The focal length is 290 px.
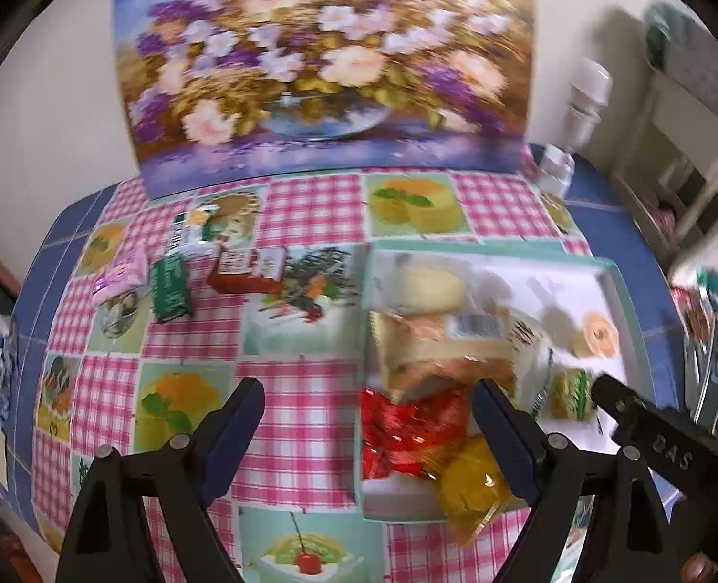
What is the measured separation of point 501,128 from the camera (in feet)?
1.087

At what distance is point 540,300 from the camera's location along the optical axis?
263 millimetres

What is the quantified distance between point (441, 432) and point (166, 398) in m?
0.249

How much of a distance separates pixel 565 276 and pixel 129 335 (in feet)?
1.680

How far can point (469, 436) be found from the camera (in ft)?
0.577

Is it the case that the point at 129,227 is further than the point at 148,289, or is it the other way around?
the point at 129,227

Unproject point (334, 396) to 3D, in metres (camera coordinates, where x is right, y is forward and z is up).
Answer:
(-0.021, 0.228, -0.086)

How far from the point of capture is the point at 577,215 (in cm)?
33.5

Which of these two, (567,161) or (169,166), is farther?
(169,166)

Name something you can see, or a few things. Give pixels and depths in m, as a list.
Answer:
- white-green pack (191, 230): 0.304 m
- pink pack (122, 271): 0.270 m
- green bar (170, 287): 0.262 m
- brown-red pack (248, 271): 0.268 m

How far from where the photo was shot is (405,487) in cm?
18.3

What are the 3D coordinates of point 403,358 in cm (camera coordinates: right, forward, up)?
(2.8, 18.3, -4.3)

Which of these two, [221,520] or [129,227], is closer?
[221,520]

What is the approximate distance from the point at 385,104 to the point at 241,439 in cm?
38.2

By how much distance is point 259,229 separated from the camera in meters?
0.331

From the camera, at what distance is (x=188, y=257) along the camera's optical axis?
306mm

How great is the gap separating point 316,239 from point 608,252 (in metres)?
0.397

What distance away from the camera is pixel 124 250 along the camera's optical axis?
338mm
